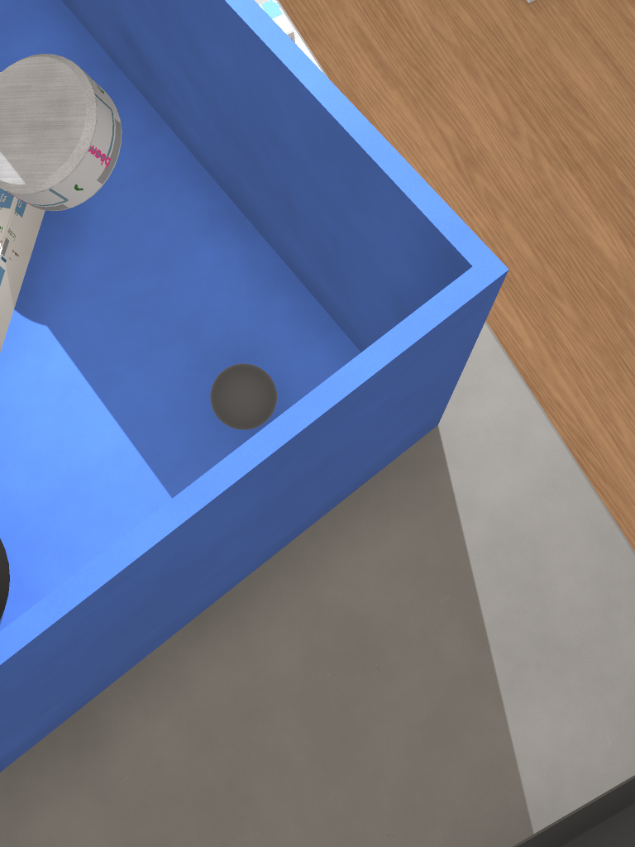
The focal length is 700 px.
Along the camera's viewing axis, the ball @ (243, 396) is 0.400 m out.
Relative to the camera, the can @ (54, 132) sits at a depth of 0.402 m.
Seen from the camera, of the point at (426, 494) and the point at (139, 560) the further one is the point at (426, 494).
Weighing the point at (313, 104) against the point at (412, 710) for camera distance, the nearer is the point at (313, 104).
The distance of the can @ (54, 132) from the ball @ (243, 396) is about 0.187 m.
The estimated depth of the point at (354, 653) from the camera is 0.405 m.
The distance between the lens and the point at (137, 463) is 0.436 m.
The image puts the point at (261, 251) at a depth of 0.462 m.
